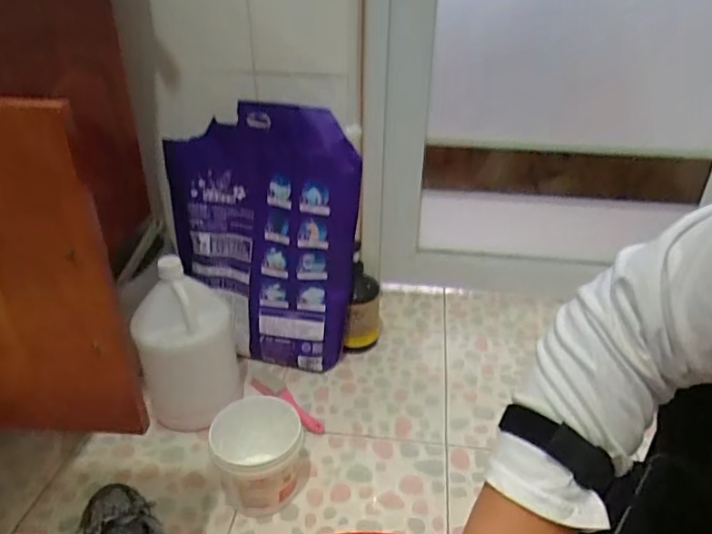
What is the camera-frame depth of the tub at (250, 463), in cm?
76.7
